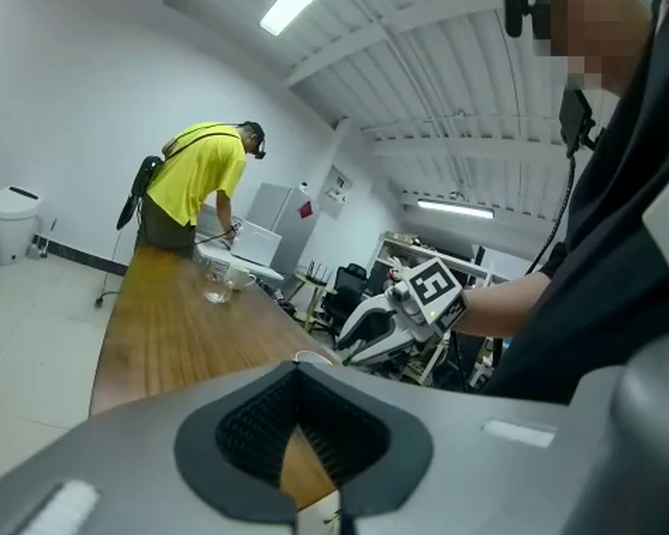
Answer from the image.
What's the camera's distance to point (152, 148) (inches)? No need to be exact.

Looks like 53 in.

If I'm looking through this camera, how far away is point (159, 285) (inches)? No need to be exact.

It's roughly 19 in from the lens.

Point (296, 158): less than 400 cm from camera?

yes

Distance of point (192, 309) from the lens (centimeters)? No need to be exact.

Roughly 48 cm.

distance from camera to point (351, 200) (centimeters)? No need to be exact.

Roughly 305 cm.

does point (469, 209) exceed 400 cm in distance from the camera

no

